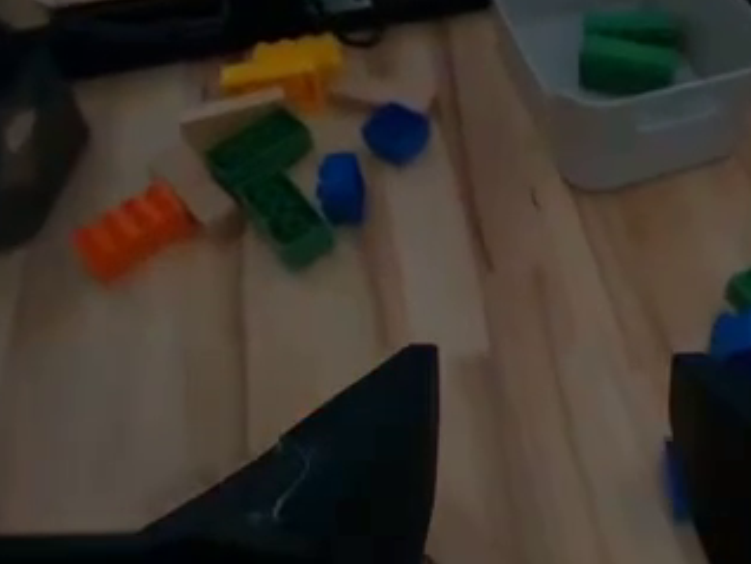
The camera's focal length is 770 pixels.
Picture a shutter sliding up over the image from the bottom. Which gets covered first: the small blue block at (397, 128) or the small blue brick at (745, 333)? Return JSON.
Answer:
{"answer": "the small blue brick"}
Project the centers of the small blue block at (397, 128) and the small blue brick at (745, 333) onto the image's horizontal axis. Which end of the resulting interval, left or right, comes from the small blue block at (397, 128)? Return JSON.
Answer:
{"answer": "left"}
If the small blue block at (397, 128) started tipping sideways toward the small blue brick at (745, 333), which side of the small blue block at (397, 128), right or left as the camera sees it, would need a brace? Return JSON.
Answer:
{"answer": "right"}
